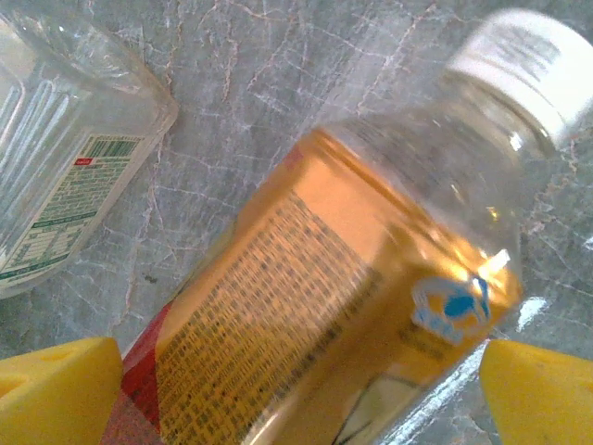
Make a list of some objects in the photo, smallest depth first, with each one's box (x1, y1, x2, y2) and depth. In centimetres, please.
1. plastic bottle with orange label: [123, 9, 593, 444], 6.5 cm
2. clear plastic container: [0, 1, 178, 299], 10.5 cm

